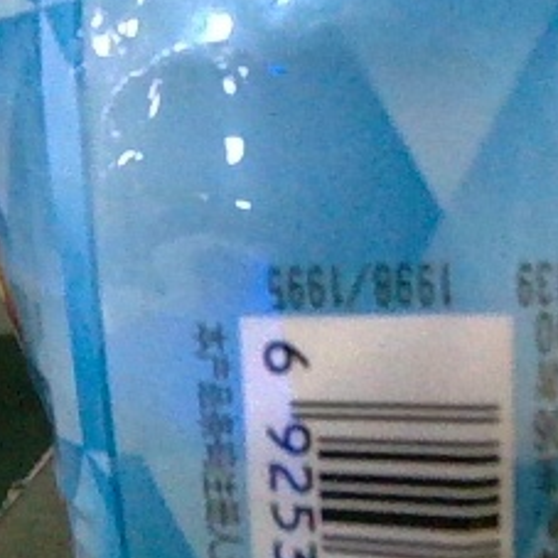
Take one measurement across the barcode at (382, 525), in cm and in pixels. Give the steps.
Actual size ≈ 1.7 cm
Edges: (252, 528), (510, 524)
Apparent size = √((510 - 252)² + (528 - 524)²) = 258 px
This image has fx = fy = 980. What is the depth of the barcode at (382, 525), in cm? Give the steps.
Distance from the camera = focal length × actual size / apparent size = 980 × 1.7 / 258 = 6.5 cm
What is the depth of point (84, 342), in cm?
6.8
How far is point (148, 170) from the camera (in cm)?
6.5
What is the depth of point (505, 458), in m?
0.063
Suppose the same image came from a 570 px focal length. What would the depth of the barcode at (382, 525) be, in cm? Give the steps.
Distance from the camera = focal length × actual size / apparent size = 570 × 1.7 / 258 = 3.8 cm
